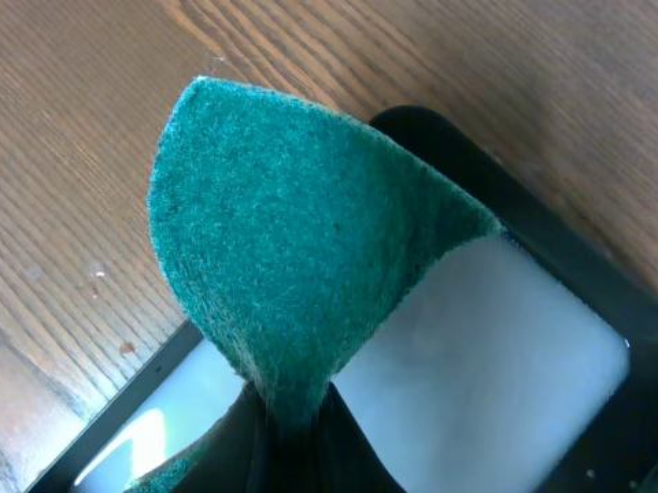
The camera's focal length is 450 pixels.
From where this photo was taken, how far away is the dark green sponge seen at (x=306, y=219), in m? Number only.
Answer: 0.083
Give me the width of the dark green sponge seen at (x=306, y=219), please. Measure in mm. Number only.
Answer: 59
